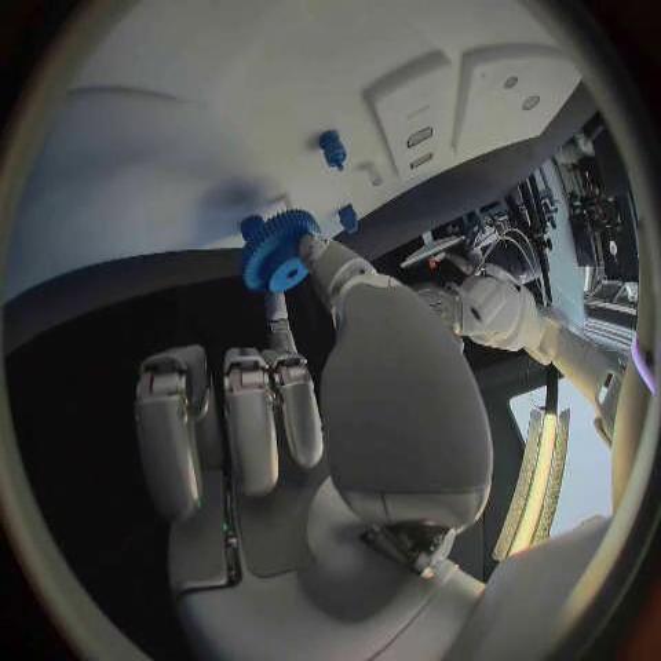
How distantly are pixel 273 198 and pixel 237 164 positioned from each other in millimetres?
48

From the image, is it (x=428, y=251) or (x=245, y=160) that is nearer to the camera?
(x=245, y=160)

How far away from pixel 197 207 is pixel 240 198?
0.031 meters

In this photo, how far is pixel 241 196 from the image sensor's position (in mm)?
114

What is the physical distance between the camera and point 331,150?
0.095m

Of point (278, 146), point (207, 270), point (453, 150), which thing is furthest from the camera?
point (207, 270)

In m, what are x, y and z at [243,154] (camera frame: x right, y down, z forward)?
(-0.047, -0.081, 0.083)

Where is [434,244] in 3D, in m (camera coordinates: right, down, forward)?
(0.899, -0.569, 1.313)

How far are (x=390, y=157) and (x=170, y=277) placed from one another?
0.238 metres

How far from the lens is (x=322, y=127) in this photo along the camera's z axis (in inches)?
3.44

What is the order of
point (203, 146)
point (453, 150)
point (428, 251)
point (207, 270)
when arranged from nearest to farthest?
point (203, 146), point (453, 150), point (207, 270), point (428, 251)

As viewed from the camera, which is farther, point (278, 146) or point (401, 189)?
point (401, 189)

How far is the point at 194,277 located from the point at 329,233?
18.7 centimetres

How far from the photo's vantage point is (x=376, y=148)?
0.118 metres

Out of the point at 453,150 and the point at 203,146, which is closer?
the point at 203,146

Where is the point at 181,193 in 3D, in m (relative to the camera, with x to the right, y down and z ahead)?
(-0.085, -0.066, 0.080)

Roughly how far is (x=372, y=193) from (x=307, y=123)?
0.132 meters

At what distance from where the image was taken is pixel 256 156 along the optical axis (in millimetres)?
89

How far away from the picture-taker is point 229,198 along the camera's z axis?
0.109 metres

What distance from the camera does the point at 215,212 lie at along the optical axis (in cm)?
11.3

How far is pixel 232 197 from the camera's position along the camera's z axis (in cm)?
11.0

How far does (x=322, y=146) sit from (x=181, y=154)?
0.273ft

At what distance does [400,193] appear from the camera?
21.2cm
